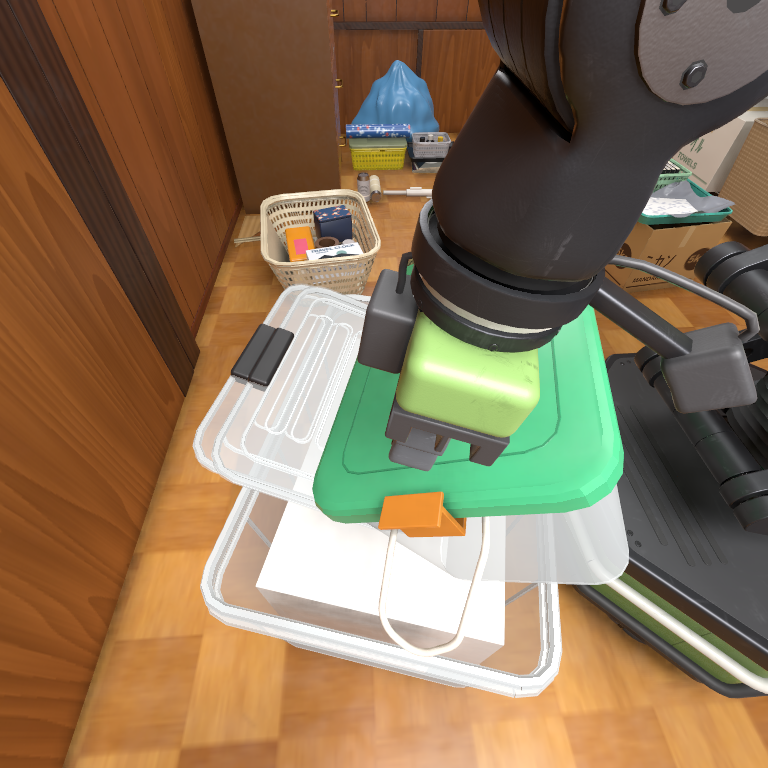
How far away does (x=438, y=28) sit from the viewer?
6.381 feet

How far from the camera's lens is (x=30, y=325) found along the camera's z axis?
55.2cm

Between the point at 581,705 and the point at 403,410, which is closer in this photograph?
the point at 403,410

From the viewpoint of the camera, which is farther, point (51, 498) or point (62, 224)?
point (62, 224)

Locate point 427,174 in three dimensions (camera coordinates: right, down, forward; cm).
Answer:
(20.7, -99.5, 192.7)

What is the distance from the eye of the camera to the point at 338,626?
579 mm

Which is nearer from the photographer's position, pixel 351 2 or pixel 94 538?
pixel 94 538

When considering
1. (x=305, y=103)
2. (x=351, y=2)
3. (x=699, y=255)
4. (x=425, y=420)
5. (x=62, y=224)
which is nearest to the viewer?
(x=425, y=420)

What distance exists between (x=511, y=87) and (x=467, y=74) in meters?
2.516

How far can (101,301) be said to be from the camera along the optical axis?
0.705 meters

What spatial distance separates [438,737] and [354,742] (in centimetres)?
12.4

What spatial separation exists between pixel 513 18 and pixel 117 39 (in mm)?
1147

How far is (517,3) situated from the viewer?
0.088m

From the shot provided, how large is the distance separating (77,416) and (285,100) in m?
1.259

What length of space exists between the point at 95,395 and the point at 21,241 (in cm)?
25.0

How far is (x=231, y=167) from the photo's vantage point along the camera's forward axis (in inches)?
62.54

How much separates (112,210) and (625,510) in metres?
0.993

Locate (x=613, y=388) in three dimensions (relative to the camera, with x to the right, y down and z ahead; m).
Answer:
(0.412, 0.008, 0.728)

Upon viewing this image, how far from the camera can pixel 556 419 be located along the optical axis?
11.32 inches

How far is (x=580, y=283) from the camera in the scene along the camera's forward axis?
0.472 ft

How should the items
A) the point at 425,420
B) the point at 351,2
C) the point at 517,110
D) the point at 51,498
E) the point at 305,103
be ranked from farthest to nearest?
1. the point at 351,2
2. the point at 305,103
3. the point at 51,498
4. the point at 425,420
5. the point at 517,110

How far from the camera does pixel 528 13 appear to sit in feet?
0.275

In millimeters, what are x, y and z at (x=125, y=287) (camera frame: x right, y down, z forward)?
(-494, -184, 776)
